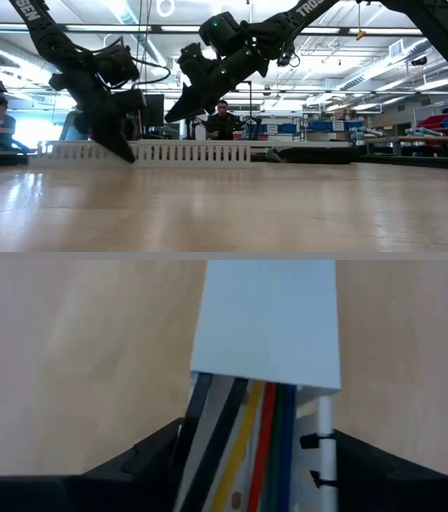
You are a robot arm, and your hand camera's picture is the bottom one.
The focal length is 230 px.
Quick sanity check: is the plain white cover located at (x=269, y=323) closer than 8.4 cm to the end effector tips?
yes
